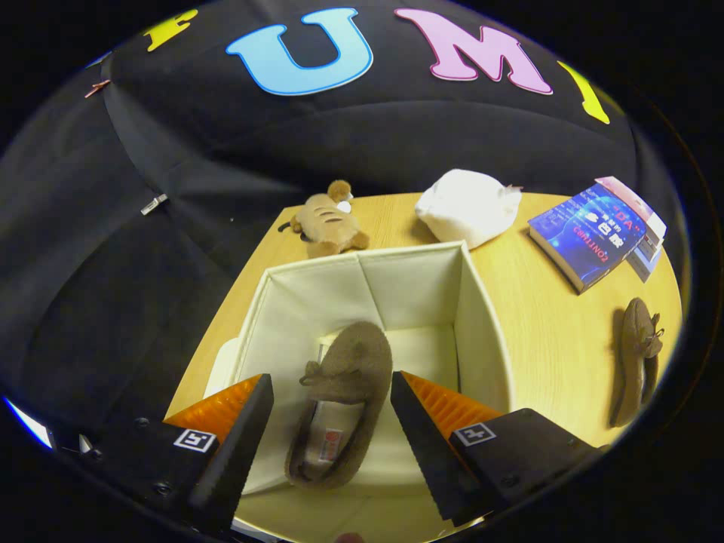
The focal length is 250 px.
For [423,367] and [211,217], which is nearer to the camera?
[423,367]

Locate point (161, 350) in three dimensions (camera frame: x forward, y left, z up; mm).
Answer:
(556, 627, -285)

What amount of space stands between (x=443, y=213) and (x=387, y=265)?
0.634ft

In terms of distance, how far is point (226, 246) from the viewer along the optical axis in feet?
2.54

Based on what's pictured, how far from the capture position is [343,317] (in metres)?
0.29

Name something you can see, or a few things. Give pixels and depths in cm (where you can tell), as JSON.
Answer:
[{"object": "open white storage box", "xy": [483, 317]}, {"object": "wooden table", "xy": [551, 332]}, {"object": "brown plush toy", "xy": [326, 222], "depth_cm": 46.7}]

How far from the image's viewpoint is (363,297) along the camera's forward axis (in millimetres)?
256

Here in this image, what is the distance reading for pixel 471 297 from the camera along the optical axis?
0.630ft

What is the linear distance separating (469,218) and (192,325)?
2.774ft

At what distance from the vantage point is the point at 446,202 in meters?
0.35

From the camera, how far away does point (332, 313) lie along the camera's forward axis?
280 mm

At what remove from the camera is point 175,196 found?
24.19 inches

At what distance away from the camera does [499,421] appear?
7.1 centimetres

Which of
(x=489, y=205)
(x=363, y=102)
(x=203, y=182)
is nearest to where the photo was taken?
(x=489, y=205)

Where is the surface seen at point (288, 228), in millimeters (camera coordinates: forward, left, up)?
(616, 189, 131)

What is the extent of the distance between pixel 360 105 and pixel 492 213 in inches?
15.70

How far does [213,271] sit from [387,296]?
0.74 metres

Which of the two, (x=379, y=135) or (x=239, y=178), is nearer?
(x=379, y=135)
